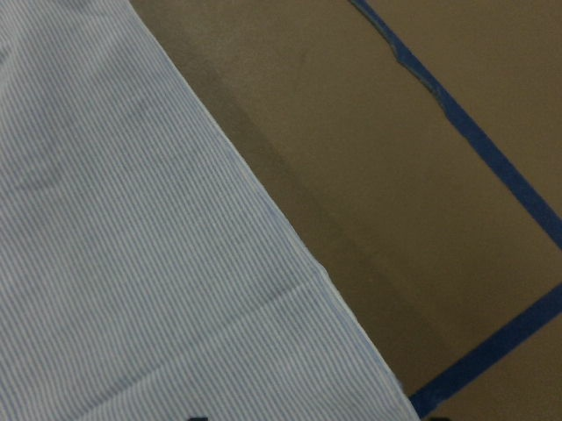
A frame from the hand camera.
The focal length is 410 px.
Comparing the point at (x=254, y=59) and the point at (x=222, y=352), the smaller distance from the camera belongs to the point at (x=222, y=352).
The camera sees the point at (x=200, y=388) at a depth of 0.183 m.
A string stretched from the point at (x=200, y=388) to the point at (x=222, y=352) would measure 0.018 m.
The point at (x=243, y=117) appears at a camera distance of 0.220 m.
The photo places the point at (x=70, y=45) at a depth of 0.233 m.
Between the point at (x=70, y=45) and the point at (x=475, y=397), the distance is 0.278 m.
As far as I can tell, the point at (x=416, y=214) is 0.201 m from the camera.
The segment joining the point at (x=254, y=59) and the point at (x=416, y=214) has a length of 0.123 m.
